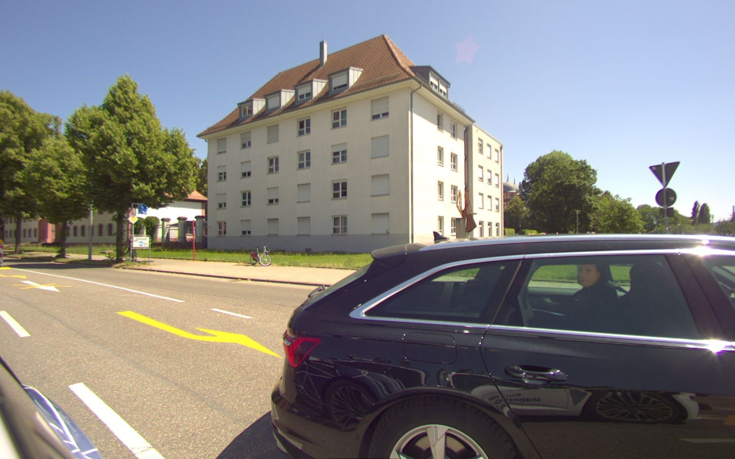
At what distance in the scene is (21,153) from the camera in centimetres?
3352

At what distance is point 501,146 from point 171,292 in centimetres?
4090

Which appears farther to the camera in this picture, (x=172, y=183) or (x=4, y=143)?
(x=4, y=143)

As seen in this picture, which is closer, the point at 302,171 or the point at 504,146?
the point at 302,171

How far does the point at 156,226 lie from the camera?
4553 cm

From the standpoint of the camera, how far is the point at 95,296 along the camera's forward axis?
10.0 m

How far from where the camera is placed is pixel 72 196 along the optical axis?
27098 millimetres

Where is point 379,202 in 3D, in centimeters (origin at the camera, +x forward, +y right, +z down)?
(2724, 123, -182)

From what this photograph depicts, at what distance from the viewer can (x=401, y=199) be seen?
85.9 ft

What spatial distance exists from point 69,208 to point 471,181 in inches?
1303

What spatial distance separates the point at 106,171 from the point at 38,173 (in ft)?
36.2

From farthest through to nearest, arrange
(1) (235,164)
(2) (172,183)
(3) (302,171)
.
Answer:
(1) (235,164)
(3) (302,171)
(2) (172,183)

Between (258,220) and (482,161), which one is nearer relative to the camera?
(258,220)

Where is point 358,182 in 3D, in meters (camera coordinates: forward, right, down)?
(28.29, -0.24, -3.31)

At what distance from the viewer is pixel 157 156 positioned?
23624mm

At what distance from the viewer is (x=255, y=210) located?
34950mm

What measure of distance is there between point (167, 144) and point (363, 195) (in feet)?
43.3

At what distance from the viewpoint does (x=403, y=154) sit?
26156 mm

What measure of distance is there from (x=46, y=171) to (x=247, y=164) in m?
14.7

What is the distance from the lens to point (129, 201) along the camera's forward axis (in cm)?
2226

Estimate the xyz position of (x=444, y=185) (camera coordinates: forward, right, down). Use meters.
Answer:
(30.58, 6.61, -3.31)

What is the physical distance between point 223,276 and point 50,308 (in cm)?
822

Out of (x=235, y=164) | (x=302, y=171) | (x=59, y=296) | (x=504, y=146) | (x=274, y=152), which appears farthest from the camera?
(x=504, y=146)
